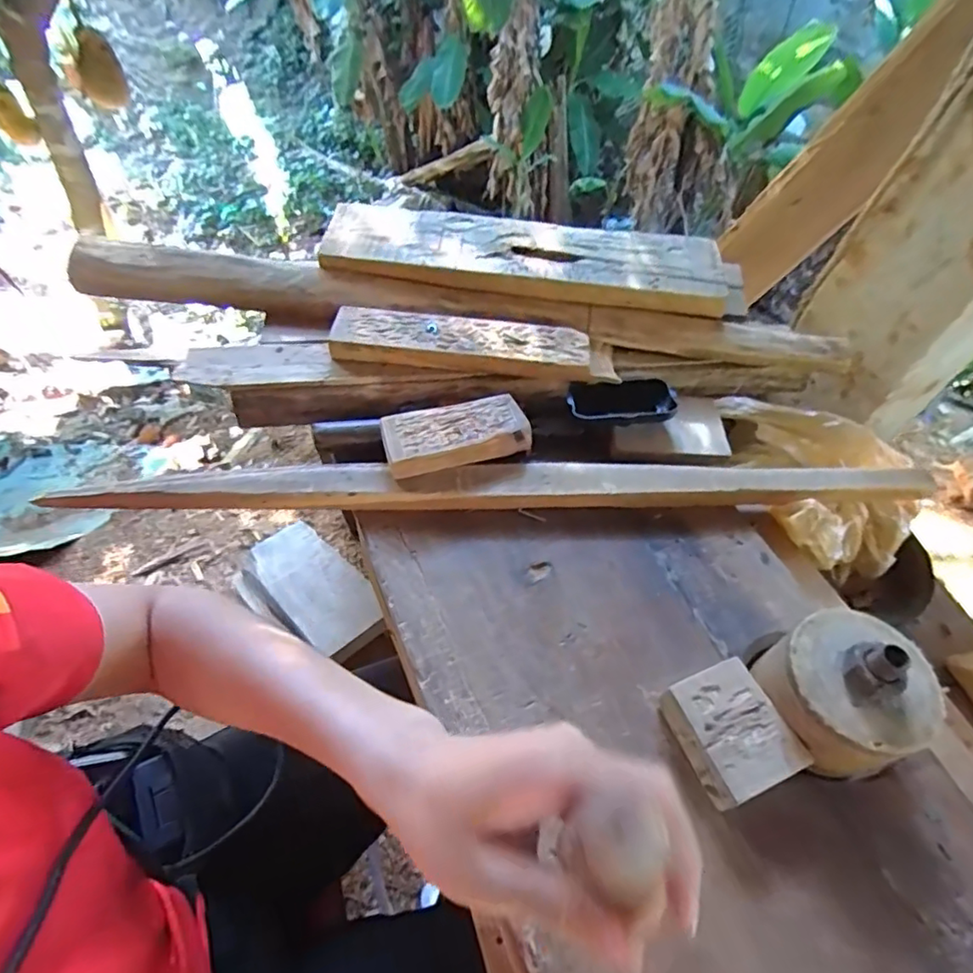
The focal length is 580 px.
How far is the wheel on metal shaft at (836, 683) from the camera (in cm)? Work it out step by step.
Edge pixels: (808, 616), (898, 761)
Actual size ~ 12.2 cm
Apparent size = sqrt((898 - 808)**2 + (761 - 616)**2) = 171 px
Depth = focal length * actual size / apparent size = 580 * 12.2 / 171 = 41.4 cm
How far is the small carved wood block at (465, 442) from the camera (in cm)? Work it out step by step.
Edge pixels: (384, 450), (528, 420)
Actual size ~ 14.4 cm
Apparent size = sqrt((528 - 384)**2 + (450 - 420)**2) = 147 px
Depth = focal length * actual size / apparent size = 580 * 14.4 / 147 = 56.8 cm
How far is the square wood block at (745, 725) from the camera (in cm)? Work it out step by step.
Edge pixels: (698, 672), (767, 790)
Actual size ~ 10.1 cm
Apparent size = sqrt((767 - 698)**2 + (790 - 672)**2) = 137 px
Depth = focal length * actual size / apparent size = 580 * 10.1 / 137 = 42.8 cm
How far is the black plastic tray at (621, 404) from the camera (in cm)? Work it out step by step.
Edge pixels: (567, 405), (676, 399)
Actual size ~ 11.4 cm
Apparent size = sqrt((676 - 567)**2 + (405 - 399)**2) = 109 px
Depth = focal length * actual size / apparent size = 580 * 11.4 / 109 = 60.7 cm
